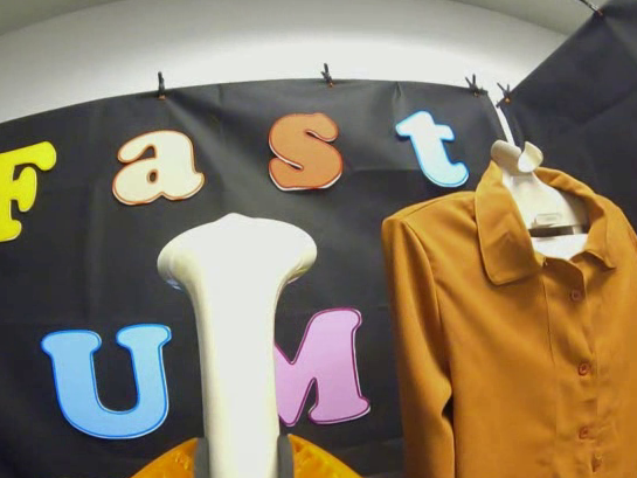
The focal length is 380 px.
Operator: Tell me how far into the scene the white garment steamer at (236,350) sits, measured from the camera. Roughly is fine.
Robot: Approximately 0.14 meters
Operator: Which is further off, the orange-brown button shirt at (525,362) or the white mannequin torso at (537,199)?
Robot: The white mannequin torso
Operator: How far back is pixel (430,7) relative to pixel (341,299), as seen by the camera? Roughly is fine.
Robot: Approximately 0.68 meters
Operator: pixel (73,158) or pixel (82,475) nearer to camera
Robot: Pixel (82,475)
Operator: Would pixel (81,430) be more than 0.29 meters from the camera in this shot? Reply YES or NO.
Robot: YES
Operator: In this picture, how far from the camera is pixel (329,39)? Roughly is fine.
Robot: Approximately 1.30 meters
